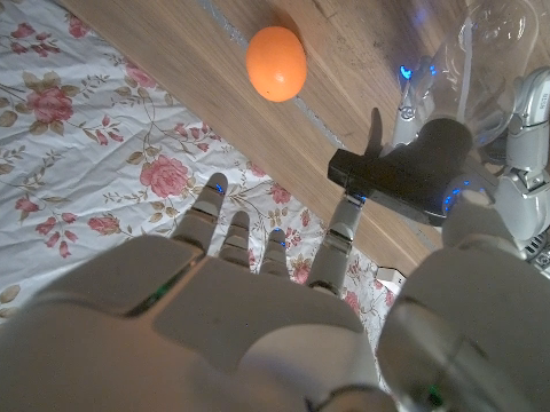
The width of the orange is 6.7 cm.
The camera sees the orange at a depth of 28.4 cm.
